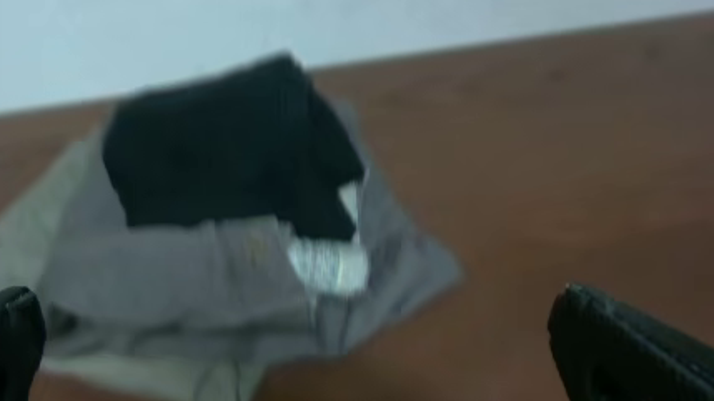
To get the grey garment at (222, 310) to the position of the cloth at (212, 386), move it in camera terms 0.4 inches to the left, 2.2 inches down and 1.0 inches forward.
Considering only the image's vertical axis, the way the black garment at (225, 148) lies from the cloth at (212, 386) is up.
